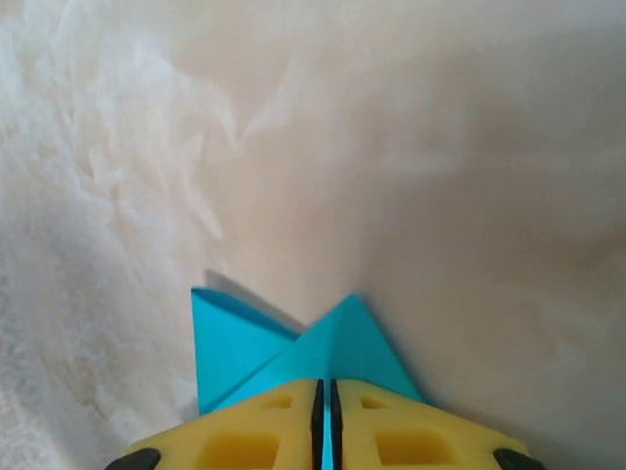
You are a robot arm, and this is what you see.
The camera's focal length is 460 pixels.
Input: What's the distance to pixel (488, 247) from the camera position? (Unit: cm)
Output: 6.8 cm.
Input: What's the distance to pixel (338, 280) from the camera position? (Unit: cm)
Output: 9.0 cm.
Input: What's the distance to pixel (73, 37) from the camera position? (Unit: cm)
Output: 14.4 cm.
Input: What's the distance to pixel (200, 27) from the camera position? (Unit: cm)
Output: 10.1 cm.
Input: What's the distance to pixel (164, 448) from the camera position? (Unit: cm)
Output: 6.6 cm.
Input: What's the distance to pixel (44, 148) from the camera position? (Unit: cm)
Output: 18.1 cm.
